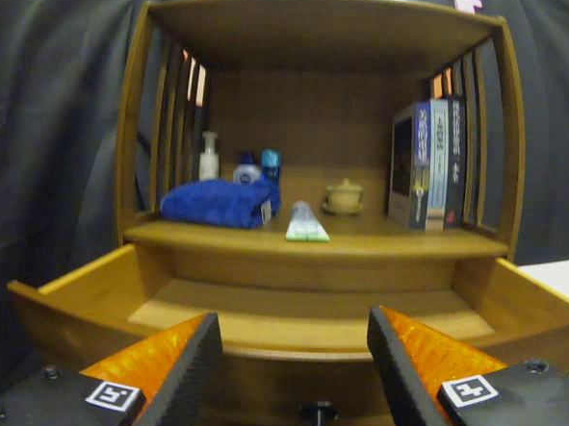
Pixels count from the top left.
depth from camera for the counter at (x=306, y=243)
about 433 mm
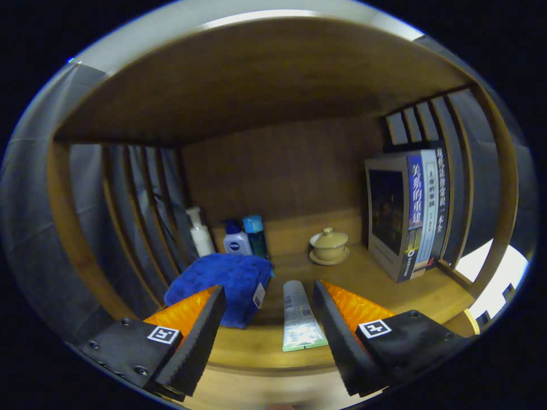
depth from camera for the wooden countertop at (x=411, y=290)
about 231 mm
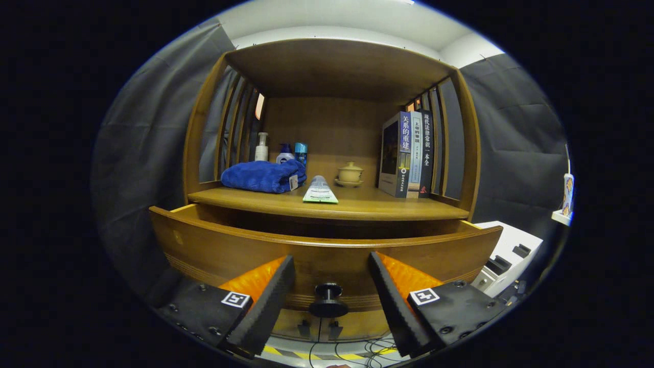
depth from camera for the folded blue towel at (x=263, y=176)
about 339 mm
